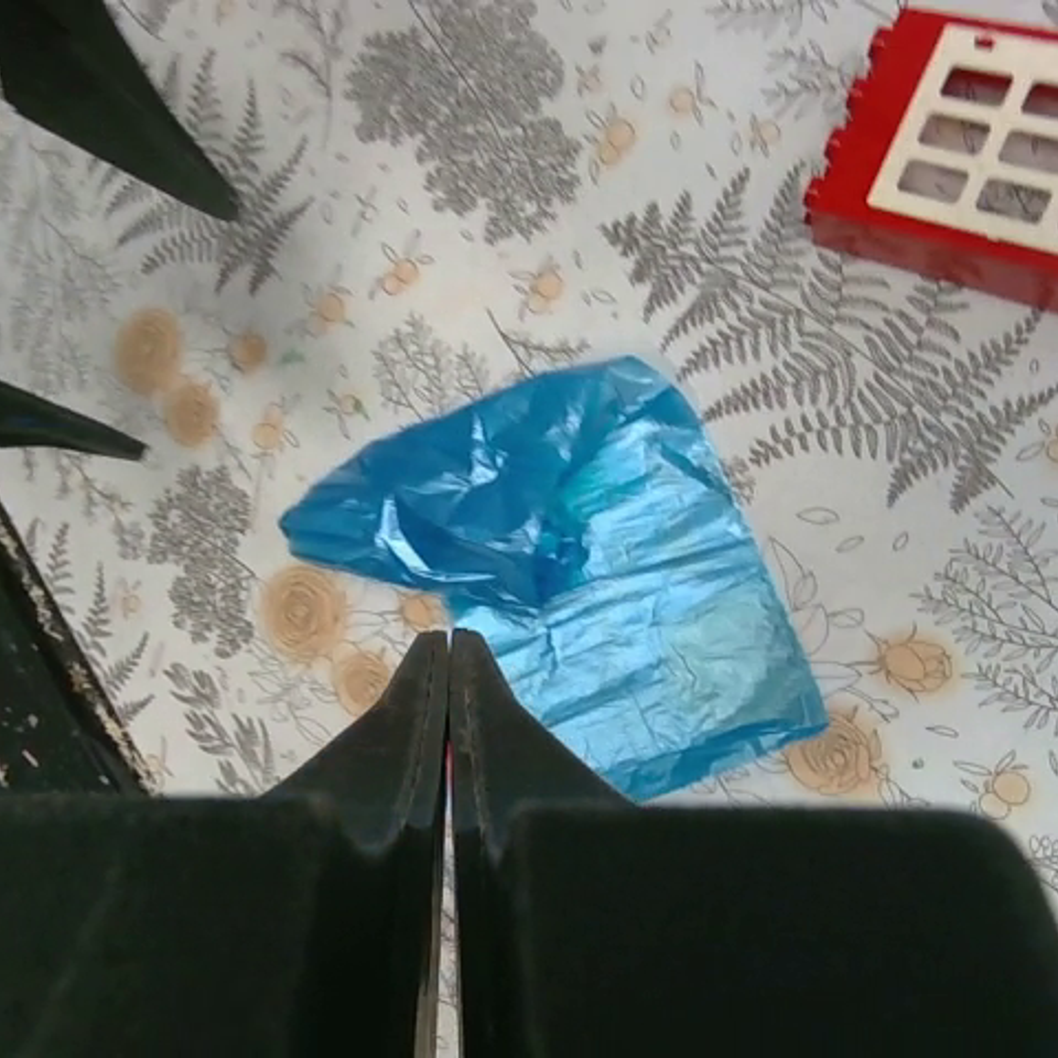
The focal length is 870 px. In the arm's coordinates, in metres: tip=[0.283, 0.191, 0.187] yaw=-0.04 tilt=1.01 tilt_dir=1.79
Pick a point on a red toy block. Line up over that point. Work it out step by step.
Red toy block: pixel (995, 155)
Going straight down, the gripper lands at: (639, 630)
Gap right in the picture ≈ 0.110 m
Gap up in the picture ≈ 0.135 m
Picture right, in the arm's axes = (cos(yaw), sin(yaw)) = (cos(-0.04), sin(-0.04)) = (0.999, -0.040)
Picture up, in the arm's axes = (-sin(yaw), cos(yaw)) = (0.040, 0.999)
Move = gap right * picture right + gap up * picture up = 0.110 * (0.999, -0.040) + 0.135 * (0.040, 0.999) = (0.115, 0.130) m
New position = tip + move = (0.283, 0.191) + (0.115, 0.130) = (0.398, 0.321) m
Distance to move = sqrt(0.115^2 + 0.130^2) = 0.174 m
Lined up already (within 0.02 m)? 0.174 >= 0.02, so no
